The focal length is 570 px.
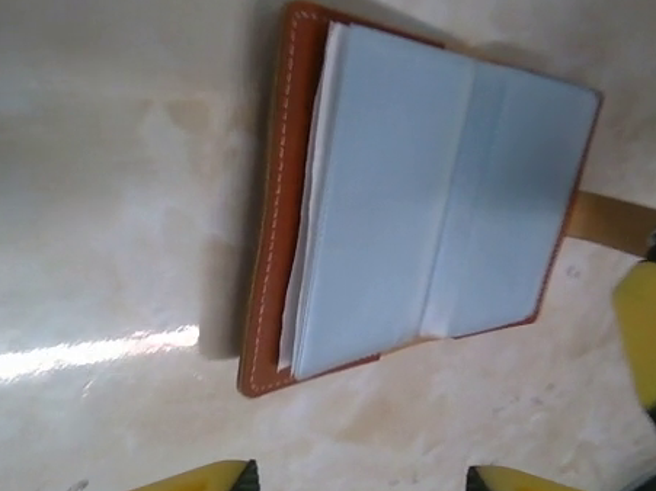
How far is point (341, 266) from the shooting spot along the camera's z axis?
0.167 m

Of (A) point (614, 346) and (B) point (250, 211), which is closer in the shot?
(B) point (250, 211)

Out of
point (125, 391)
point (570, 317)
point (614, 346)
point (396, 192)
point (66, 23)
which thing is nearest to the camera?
point (66, 23)

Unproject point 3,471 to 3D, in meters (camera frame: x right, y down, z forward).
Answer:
(-0.078, 0.055, 0.138)

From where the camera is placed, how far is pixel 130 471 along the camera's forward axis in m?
0.160

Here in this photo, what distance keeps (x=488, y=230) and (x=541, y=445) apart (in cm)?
18.2

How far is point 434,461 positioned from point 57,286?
18.8cm

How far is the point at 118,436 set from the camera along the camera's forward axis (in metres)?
0.154

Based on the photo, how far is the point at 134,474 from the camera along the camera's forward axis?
161 mm

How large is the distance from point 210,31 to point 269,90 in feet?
0.067

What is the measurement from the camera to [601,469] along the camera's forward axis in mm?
401

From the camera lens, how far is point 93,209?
132 millimetres

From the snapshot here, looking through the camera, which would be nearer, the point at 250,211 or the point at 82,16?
the point at 82,16

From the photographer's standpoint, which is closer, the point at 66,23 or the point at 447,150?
the point at 66,23

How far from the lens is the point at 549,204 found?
0.224 m

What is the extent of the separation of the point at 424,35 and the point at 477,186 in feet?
0.173

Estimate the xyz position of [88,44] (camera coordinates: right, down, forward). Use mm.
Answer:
(-49, -41, 121)

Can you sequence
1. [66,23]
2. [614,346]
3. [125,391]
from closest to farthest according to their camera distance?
[66,23] < [125,391] < [614,346]

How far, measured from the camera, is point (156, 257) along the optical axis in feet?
0.474

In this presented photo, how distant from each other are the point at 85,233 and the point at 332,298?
69 millimetres

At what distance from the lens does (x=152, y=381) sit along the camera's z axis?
15.5 cm

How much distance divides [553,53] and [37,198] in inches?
7.05

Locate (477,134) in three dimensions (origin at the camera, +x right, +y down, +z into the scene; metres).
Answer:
(0.049, -0.036, 0.186)
